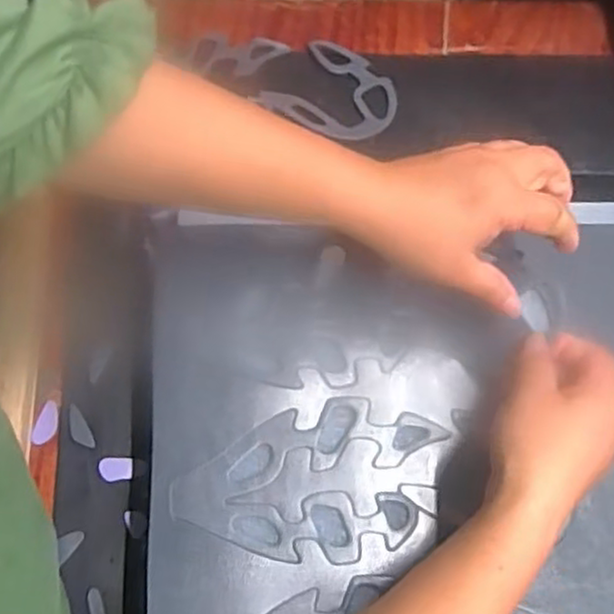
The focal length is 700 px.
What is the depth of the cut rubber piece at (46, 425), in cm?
49.0
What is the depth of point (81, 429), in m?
0.487
